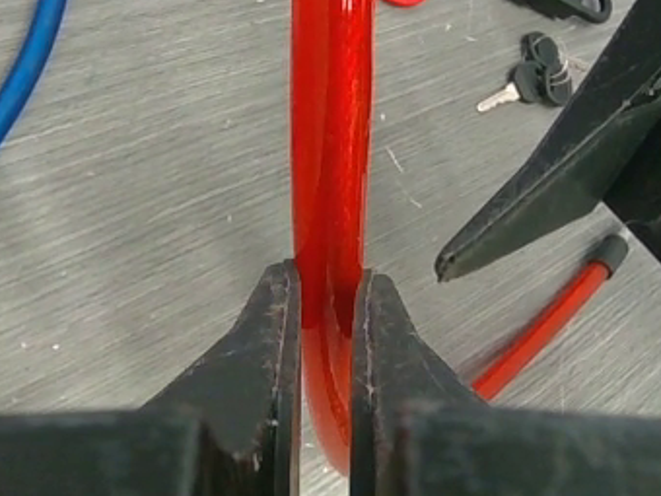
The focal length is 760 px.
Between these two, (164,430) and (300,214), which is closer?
(164,430)

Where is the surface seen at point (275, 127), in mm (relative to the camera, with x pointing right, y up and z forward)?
(-28, 61, 385)

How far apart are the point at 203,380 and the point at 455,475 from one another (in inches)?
2.38

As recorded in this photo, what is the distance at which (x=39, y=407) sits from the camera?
303mm

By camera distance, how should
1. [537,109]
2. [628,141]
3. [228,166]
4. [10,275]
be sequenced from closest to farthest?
1. [628,141]
2. [10,275]
3. [228,166]
4. [537,109]

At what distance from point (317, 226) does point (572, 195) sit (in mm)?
135

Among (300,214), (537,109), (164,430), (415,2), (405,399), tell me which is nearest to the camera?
(164,430)

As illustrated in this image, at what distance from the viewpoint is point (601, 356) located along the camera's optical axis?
460mm

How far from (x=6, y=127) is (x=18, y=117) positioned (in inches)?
0.45

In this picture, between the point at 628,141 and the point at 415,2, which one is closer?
the point at 628,141

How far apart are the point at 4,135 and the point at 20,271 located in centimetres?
5.7

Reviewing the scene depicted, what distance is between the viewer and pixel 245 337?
107 mm

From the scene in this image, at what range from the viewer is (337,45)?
0.368 ft

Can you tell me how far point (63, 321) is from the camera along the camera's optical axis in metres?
0.314

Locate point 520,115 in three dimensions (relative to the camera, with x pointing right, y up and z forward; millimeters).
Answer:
(119, 83, 475)

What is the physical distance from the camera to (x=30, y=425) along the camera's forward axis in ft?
0.115

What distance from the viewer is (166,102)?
35.9 centimetres

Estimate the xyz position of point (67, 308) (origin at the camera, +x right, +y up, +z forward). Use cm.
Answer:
(-10.8, -2.5, 31.6)

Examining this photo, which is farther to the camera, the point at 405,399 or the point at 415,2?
the point at 415,2

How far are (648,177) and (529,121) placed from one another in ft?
0.782

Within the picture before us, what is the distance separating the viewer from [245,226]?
364 mm

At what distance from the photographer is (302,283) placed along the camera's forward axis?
0.136 metres

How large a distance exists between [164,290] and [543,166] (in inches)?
7.25
